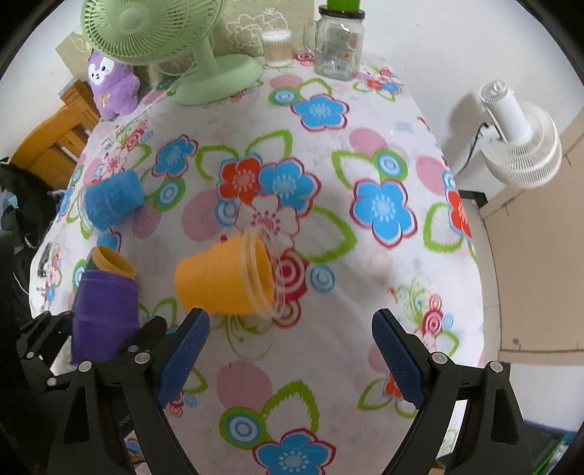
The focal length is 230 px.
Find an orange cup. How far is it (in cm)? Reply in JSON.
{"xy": [232, 279], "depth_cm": 15.3}
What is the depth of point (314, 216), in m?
0.23
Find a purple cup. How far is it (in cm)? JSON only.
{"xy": [106, 299], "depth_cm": 11.7}
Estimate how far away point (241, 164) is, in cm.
26.0
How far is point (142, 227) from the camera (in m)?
0.24
